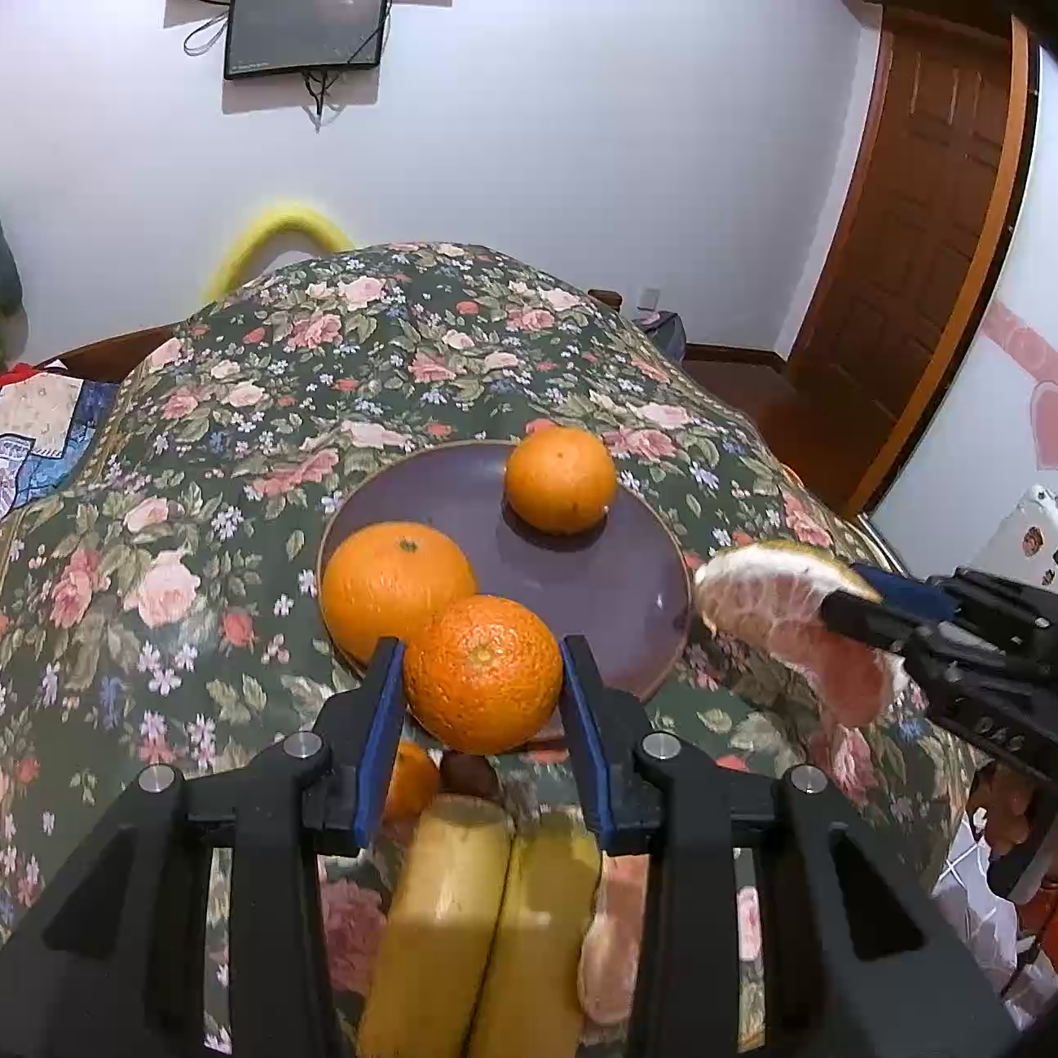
The width of the orange at 481,673 is 34 millimetres.
The z-distance from the camera to the peeled pomelo wedge at 761,592 is 192 millimetres.
Given the floral bedspread at 137,618 and the orange at 481,673, the farther one from the lens is the floral bedspread.
The camera is separated from the dark round plate at 616,584 by 268 millimetres.
